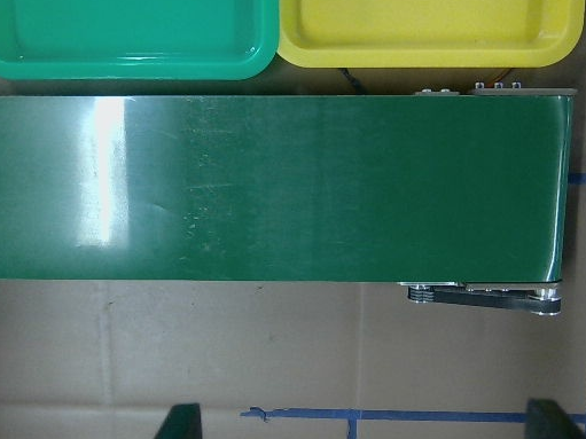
Along the camera's viewing axis, the spot at (507, 33) is 17.9 in out.
The estimated depth of the spot at (38, 111) from the camera is 16.8 in.
In this image, the depth of the spot at (512, 378) is roughly 20.1 in.
